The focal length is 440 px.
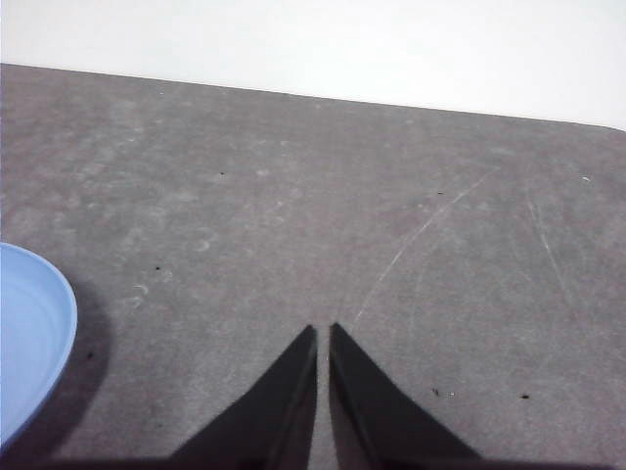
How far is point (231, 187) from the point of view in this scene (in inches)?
16.63

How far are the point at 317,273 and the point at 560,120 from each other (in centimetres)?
56.1

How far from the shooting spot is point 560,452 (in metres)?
0.229

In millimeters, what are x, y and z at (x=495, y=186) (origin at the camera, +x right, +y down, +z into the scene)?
(193, -52, 488)

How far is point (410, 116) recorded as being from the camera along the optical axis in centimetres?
65.9

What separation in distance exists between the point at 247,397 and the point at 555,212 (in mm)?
450

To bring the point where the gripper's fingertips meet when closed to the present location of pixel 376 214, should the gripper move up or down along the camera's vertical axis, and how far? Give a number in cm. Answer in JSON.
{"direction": "up", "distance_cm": 4.7}

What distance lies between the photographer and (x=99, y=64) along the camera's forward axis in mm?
658

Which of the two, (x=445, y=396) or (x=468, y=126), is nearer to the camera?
(x=445, y=396)

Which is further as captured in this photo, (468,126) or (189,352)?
(468,126)

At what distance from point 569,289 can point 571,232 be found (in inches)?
3.88

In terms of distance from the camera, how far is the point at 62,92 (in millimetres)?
585

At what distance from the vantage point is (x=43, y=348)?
0.245 metres

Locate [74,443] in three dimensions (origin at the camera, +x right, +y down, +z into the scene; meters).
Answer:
(-0.115, 0.098, 0.207)

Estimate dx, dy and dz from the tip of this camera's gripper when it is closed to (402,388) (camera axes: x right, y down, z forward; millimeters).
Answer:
(45, 58, 128)

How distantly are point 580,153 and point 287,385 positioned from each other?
2.115 ft

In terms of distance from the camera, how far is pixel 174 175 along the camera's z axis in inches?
16.90

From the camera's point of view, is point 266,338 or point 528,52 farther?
point 528,52

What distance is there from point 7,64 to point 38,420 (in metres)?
0.658

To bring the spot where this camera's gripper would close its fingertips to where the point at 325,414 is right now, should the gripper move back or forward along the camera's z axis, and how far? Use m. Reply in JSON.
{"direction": "forward", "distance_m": 0.108}

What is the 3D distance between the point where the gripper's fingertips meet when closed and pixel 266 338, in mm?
156

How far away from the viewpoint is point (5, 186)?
0.383 m

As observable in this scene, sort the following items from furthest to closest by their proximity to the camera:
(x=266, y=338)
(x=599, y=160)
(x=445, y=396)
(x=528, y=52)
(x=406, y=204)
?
1. (x=528, y=52)
2. (x=599, y=160)
3. (x=406, y=204)
4. (x=266, y=338)
5. (x=445, y=396)

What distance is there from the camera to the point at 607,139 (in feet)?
2.181

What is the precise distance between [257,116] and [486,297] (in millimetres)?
393

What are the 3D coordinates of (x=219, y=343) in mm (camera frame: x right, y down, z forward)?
(-61, 66, 265)

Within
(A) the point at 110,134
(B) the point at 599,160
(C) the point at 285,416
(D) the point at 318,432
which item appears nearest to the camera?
(C) the point at 285,416
